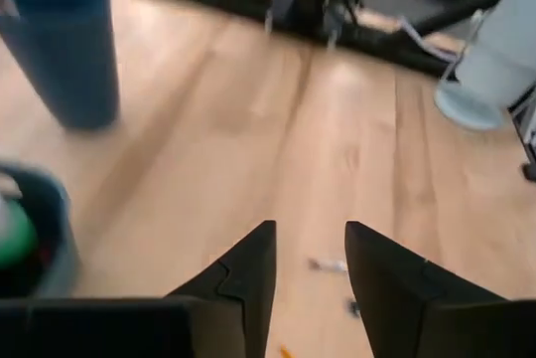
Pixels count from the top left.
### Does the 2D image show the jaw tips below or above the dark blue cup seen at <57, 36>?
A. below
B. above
A. below

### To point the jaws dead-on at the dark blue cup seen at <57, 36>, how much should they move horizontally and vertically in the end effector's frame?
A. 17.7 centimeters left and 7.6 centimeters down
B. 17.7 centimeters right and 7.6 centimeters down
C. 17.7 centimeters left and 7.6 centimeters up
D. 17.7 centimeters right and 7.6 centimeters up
C. 17.7 centimeters left and 7.6 centimeters up

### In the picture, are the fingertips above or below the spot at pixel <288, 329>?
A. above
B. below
A. above

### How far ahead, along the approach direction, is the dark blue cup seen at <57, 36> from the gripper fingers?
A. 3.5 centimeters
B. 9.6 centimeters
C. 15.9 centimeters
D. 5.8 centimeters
C. 15.9 centimeters

